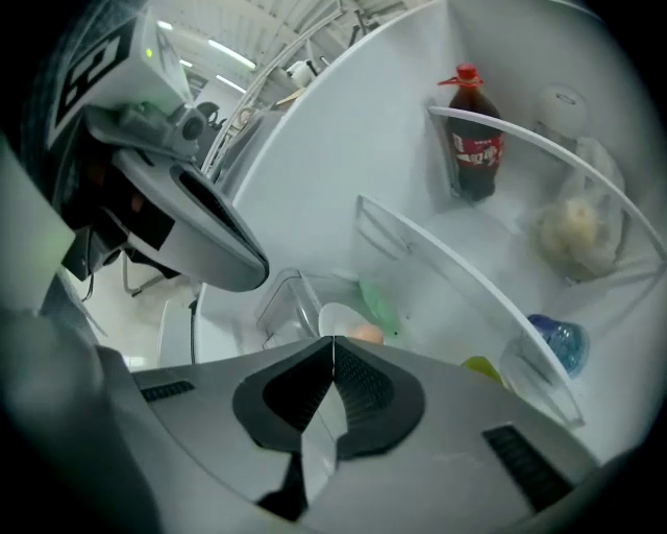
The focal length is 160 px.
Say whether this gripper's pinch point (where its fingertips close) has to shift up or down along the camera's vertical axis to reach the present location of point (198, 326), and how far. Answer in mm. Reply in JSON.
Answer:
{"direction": "down", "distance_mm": 60}

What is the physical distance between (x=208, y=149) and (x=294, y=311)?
99.7 centimetres

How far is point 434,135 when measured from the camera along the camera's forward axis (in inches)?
8.59

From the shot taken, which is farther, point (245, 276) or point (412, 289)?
point (412, 289)

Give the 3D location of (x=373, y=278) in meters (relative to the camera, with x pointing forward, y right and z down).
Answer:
(0.431, 0.114, 0.048)

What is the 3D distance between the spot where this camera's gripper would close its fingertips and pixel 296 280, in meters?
0.161

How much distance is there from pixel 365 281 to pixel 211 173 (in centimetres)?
78.6

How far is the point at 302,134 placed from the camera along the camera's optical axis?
14.6 cm

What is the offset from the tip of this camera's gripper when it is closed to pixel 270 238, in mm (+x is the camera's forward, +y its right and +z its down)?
(105, -80, -86)

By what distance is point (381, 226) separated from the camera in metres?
0.308

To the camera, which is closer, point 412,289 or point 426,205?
point 426,205

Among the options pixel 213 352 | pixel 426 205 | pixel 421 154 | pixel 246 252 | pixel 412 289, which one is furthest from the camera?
pixel 412 289

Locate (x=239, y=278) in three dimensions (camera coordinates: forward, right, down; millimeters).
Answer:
(80, -52, 10)

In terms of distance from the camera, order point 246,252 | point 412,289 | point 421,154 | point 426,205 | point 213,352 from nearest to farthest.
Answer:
1. point 246,252
2. point 213,352
3. point 421,154
4. point 426,205
5. point 412,289

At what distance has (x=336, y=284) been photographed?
0.354m

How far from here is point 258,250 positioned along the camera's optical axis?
94mm

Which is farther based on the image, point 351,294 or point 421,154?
point 351,294

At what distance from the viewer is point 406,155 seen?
0.229 metres

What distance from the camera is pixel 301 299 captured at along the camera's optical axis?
0.227 meters

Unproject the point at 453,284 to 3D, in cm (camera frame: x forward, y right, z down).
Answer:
(33.8, 30.4, 5.6)

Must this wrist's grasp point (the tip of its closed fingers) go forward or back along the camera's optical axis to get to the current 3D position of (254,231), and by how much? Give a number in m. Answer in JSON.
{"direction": "forward", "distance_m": 0.086}

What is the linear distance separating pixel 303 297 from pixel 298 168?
177 mm

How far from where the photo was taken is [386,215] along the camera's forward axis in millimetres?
290

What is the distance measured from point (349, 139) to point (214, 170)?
0.707 metres

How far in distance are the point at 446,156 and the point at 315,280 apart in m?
0.386

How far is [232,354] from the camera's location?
0.719ft

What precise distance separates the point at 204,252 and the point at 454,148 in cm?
40.7
